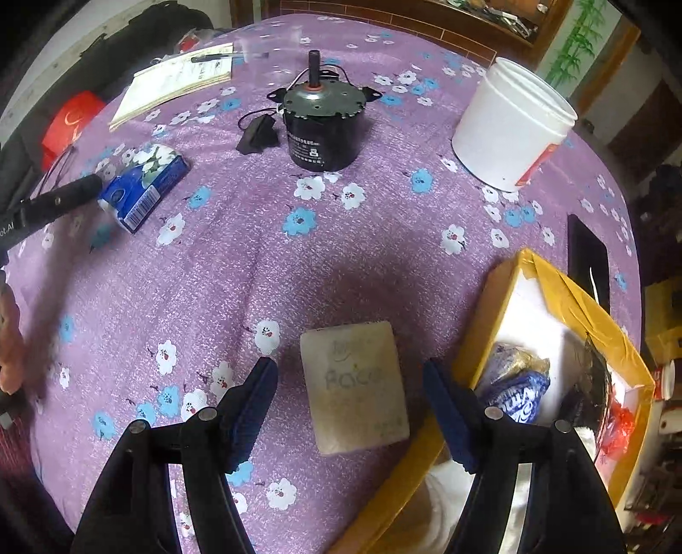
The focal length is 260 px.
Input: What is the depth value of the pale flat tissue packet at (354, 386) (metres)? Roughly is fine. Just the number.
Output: 0.12
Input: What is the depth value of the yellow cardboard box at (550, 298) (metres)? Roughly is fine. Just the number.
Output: 0.14
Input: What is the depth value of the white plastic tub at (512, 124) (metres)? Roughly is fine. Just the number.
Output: 0.14
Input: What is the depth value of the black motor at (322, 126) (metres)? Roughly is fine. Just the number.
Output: 0.14
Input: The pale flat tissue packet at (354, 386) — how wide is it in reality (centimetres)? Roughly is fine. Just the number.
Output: 5
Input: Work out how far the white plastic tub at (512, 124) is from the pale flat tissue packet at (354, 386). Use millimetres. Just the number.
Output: 208
